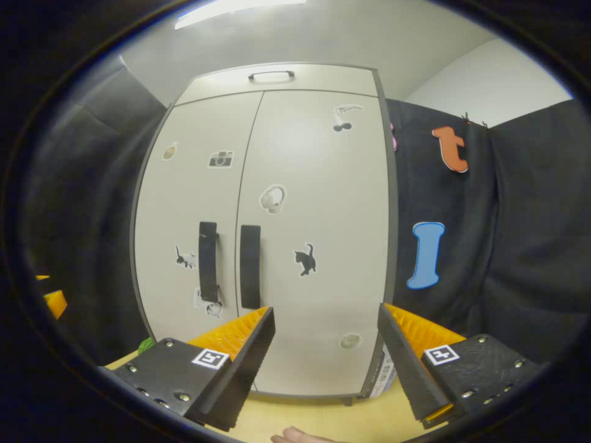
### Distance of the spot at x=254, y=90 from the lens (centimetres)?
The spot at x=254, y=90 sits about 36 centimetres away.

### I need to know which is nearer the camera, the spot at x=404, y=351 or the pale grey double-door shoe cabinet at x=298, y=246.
Pretty sure it's the spot at x=404, y=351.

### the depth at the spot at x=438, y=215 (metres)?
I'd estimate 0.64 metres.

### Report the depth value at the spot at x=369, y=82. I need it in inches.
The spot at x=369, y=82 sits about 14 inches away.

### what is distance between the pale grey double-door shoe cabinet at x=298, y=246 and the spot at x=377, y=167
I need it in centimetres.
They're about 21 centimetres apart.

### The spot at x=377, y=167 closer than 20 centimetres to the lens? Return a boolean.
false

